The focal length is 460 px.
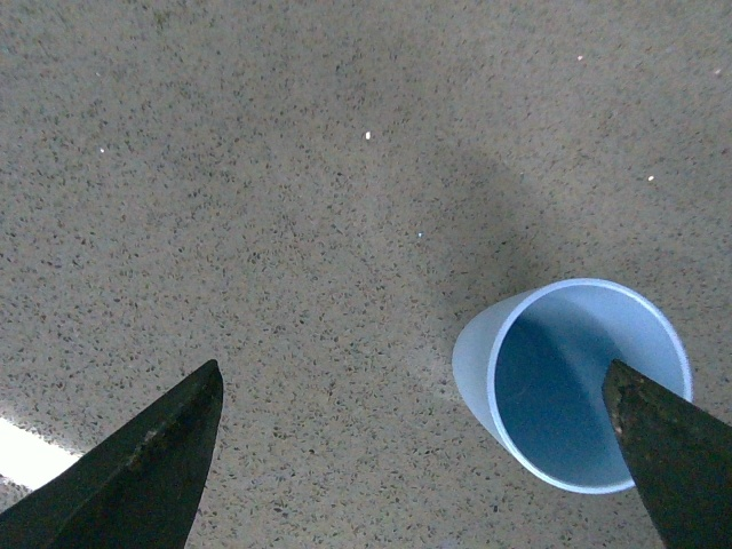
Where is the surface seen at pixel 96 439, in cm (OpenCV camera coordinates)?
(-14.3, 8.5, 24.1)

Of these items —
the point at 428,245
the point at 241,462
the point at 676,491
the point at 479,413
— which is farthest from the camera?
the point at 428,245

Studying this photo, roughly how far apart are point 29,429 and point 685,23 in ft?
1.561

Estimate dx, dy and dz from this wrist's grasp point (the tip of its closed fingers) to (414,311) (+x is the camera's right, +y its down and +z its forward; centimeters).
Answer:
(1.9, -0.4, 16.1)

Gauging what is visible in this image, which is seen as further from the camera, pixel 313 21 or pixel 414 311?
pixel 313 21

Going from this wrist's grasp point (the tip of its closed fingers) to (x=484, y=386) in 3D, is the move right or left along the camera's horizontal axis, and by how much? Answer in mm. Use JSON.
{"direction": "right", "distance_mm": 34}

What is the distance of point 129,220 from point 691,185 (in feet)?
1.133

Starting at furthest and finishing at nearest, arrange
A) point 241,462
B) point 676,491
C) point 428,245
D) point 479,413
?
point 428,245 > point 241,462 > point 479,413 > point 676,491

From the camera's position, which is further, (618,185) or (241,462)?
(618,185)

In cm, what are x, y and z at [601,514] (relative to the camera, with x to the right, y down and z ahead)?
(13.3, 13.1, 25.5)

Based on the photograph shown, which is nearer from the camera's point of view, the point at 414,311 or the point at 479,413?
the point at 479,413

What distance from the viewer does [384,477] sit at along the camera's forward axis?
0.249m

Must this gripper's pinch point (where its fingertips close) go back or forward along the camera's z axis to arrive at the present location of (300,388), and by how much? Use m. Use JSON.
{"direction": "forward", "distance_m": 0.151}

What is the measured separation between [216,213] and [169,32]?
119 millimetres

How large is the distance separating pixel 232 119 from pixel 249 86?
24mm

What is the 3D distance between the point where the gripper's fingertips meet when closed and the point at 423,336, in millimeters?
162

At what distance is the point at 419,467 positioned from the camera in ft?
0.824

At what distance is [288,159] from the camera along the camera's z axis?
27.0 cm

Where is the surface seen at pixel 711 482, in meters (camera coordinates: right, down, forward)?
(0.056, 0.032, 0.073)

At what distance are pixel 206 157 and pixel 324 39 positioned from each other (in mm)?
105

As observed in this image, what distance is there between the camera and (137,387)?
0.247 meters

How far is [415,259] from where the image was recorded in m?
0.268

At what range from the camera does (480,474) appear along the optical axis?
0.253 meters

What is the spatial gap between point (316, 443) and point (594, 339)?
0.497ft

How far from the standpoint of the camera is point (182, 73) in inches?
10.76

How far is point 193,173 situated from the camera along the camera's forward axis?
0.265 m

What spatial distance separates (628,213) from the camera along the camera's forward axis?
0.930 ft
